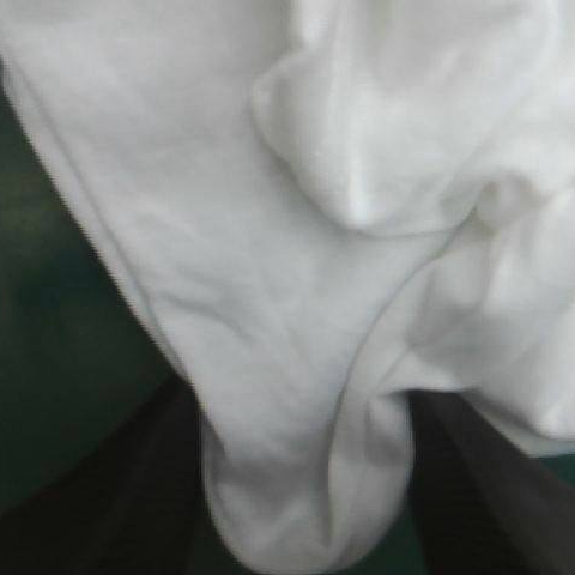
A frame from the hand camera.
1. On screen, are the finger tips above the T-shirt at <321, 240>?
No.
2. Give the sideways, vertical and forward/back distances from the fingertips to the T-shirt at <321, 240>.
It's 0.1 inches to the right, 1.5 inches up and 0.1 inches back.
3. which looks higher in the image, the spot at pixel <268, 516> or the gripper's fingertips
In the image, the gripper's fingertips appear higher than the spot at pixel <268, 516>.
